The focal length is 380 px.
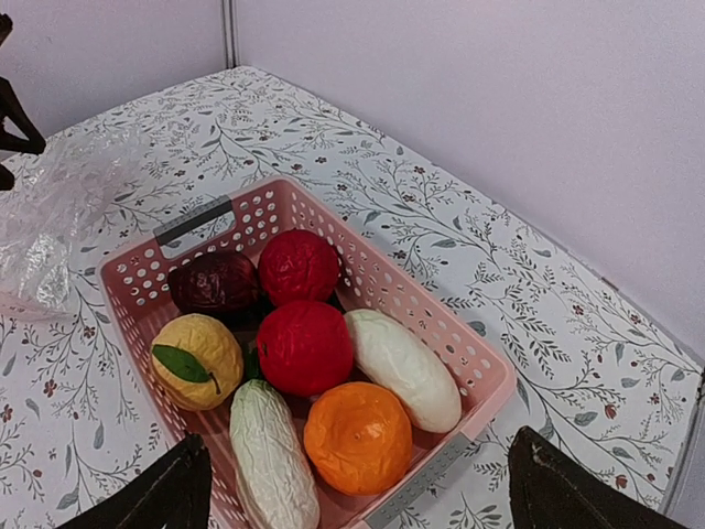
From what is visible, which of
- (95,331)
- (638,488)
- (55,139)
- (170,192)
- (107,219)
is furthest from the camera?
(55,139)

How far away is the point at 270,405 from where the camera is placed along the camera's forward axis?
246mm

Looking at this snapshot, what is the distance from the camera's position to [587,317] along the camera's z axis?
1.230 feet

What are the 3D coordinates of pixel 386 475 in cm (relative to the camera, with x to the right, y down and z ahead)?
(2.0, 13.7, 21.4)

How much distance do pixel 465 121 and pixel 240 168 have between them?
333 millimetres

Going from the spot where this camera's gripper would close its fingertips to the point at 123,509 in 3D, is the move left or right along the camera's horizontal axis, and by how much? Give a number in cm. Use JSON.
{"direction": "left", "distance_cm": 4.7}

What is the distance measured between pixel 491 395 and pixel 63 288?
1.490ft

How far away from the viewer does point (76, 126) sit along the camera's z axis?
626 mm

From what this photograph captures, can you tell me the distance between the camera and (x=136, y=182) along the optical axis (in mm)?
488

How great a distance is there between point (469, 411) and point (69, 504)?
33.8 centimetres

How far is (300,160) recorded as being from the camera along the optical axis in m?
0.539

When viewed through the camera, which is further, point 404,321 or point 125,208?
point 125,208

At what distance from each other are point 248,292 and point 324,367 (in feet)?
0.320

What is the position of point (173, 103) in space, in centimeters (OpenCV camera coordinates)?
(-38.2, -33.5, 68.1)

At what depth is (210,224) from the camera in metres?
0.434

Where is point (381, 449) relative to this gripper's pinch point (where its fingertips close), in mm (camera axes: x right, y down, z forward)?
(16, 68, 128)

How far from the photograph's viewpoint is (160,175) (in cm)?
50.0

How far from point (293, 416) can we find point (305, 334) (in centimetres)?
7.6

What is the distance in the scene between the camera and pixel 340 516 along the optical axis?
0.233 metres

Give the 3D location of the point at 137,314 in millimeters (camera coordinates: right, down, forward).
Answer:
(-214, 52, 325)

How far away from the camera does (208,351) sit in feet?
0.809

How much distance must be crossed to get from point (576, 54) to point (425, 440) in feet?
1.420

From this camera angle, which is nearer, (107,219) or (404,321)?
(404,321)

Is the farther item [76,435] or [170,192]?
[170,192]

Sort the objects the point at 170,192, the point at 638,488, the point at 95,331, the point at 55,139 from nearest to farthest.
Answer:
the point at 638,488
the point at 95,331
the point at 170,192
the point at 55,139

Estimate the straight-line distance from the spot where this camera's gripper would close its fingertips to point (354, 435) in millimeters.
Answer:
148

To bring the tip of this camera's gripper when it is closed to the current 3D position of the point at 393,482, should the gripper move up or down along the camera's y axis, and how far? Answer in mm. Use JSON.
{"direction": "down", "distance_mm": 92}
